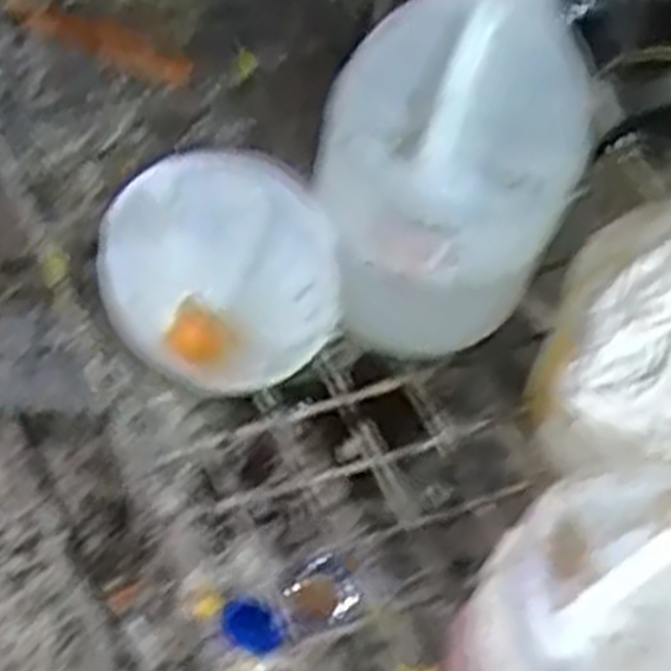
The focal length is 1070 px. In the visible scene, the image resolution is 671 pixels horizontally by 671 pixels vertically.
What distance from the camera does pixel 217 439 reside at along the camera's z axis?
78.0 centimetres

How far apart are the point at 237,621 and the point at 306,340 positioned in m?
0.207

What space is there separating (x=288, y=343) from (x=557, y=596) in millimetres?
315

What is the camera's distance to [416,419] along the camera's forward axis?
0.806 metres

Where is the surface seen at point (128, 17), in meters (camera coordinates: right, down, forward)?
(-0.173, -0.266, 0.900)

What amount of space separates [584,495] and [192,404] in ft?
1.023

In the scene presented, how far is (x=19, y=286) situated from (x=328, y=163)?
2.968 ft

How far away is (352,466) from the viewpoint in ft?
2.548

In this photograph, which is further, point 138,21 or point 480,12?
point 138,21

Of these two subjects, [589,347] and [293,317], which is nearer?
[589,347]

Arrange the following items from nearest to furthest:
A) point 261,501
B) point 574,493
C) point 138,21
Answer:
point 574,493, point 261,501, point 138,21

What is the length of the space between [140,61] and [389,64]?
34.9 cm

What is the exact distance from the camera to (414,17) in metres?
0.668

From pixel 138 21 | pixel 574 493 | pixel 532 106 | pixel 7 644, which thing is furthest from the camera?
pixel 7 644

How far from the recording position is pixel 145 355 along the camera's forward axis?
77.4 centimetres

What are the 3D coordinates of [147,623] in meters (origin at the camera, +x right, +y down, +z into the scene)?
(-0.259, 0.396, 1.451)

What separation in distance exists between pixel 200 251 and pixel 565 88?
27.5cm

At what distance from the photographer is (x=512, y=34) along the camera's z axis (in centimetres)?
63.6

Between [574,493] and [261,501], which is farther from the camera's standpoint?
[261,501]

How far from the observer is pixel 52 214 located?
84.9 centimetres

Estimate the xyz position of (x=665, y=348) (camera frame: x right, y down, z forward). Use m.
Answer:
(0.180, 0.008, 0.596)

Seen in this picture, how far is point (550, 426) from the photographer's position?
0.782m

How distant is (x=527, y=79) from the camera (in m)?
0.662
